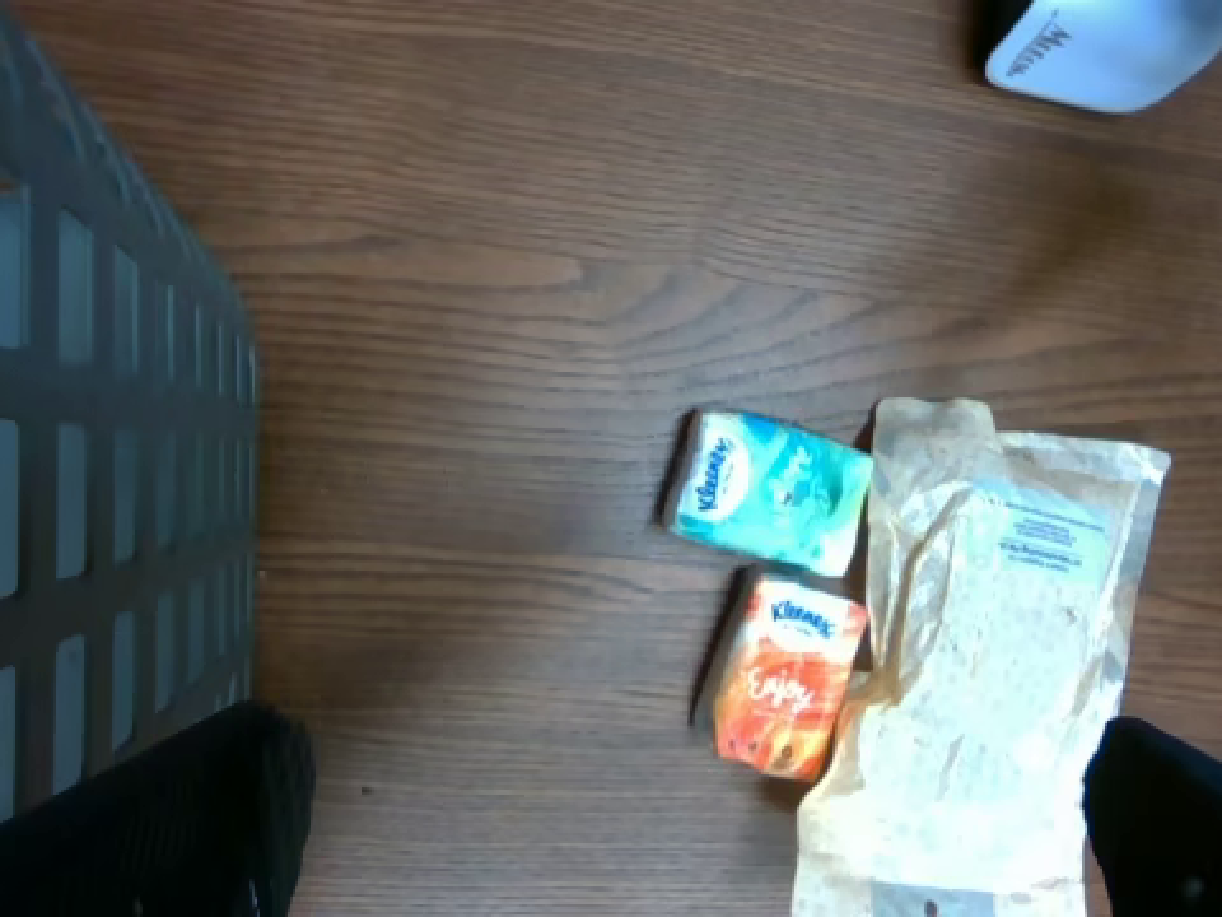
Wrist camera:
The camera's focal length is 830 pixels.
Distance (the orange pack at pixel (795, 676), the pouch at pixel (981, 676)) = 77 millimetres.
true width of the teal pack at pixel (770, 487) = 79 millimetres.
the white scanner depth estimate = 336 millimetres.
